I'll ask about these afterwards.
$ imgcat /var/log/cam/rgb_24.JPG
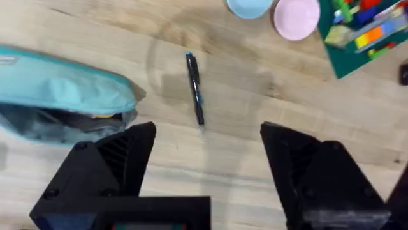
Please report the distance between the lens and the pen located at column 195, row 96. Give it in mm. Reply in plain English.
The pen located at column 195, row 96 sits about 407 mm away.
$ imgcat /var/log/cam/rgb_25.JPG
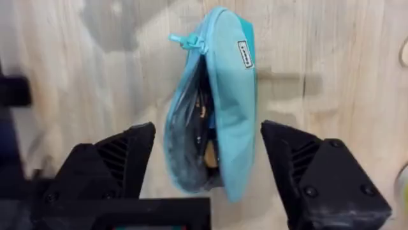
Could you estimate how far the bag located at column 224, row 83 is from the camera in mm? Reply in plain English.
The depth is 242 mm.
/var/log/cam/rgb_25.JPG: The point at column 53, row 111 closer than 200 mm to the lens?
no
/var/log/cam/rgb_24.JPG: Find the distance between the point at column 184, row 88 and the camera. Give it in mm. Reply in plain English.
Its depth is about 406 mm.
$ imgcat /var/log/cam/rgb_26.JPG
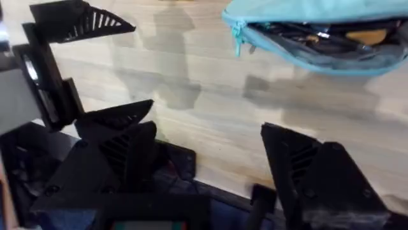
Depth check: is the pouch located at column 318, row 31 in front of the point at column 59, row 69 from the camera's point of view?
yes
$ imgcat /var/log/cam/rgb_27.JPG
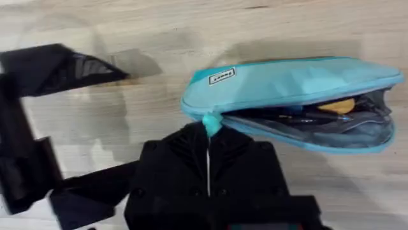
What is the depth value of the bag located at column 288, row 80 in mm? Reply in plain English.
Estimated at 234 mm.
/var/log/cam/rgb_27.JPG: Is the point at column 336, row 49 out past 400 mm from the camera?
no
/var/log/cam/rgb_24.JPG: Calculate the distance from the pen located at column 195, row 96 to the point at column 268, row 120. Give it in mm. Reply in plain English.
About 148 mm, straight-line.
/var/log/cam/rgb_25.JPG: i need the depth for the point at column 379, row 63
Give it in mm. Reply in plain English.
Close to 302 mm.
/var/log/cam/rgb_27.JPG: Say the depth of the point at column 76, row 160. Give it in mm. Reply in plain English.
About 385 mm from the camera.
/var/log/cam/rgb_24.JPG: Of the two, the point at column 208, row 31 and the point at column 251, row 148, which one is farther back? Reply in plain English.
The more distant is the point at column 251, row 148.
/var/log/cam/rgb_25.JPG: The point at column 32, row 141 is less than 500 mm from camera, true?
yes
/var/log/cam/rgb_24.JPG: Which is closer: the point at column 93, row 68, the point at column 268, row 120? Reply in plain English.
The nearer one is the point at column 93, row 68.
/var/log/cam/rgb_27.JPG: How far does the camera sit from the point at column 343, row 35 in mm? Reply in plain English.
290 mm, roughly.
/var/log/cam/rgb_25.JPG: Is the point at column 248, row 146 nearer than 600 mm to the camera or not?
yes
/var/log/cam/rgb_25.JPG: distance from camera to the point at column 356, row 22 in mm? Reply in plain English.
I'd say 296 mm.
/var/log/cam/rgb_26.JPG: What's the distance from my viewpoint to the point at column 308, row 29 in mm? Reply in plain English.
I'd estimate 289 mm.
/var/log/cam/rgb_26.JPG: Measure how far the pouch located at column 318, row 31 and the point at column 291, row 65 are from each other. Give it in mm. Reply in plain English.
Estimated: 77 mm.
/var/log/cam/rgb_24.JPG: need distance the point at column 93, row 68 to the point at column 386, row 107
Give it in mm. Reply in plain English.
Estimated: 558 mm.
